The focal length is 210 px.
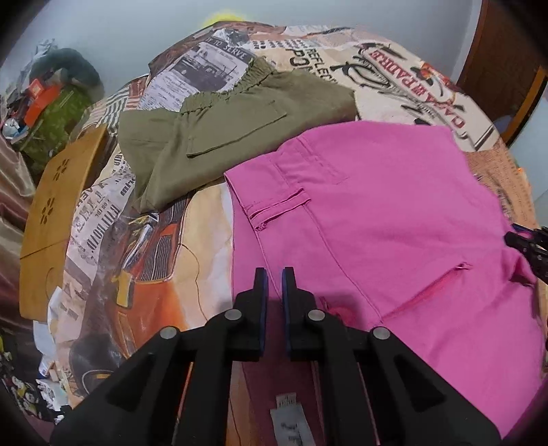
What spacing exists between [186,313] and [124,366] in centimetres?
10.8

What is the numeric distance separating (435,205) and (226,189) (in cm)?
19.7

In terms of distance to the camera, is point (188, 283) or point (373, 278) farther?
point (188, 283)

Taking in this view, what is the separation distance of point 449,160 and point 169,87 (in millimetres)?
509

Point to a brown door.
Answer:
(507, 68)

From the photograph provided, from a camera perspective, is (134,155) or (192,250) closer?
(192,250)

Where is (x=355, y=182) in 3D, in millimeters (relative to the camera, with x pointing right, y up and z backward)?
(64, 31, -160)

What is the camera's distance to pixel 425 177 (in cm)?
16.3

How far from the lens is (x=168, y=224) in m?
0.21

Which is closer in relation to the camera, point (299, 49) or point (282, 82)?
point (282, 82)

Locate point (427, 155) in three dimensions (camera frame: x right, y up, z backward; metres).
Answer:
(0.174, 0.075, -0.187)

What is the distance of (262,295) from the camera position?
0.299 ft

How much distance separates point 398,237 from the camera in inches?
4.98

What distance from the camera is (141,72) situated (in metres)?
0.69

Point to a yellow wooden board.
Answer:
(58, 212)

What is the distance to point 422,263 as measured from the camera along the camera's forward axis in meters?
0.11

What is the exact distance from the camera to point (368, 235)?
0.428ft

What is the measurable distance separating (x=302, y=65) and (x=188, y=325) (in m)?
0.46

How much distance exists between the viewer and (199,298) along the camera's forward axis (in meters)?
0.15
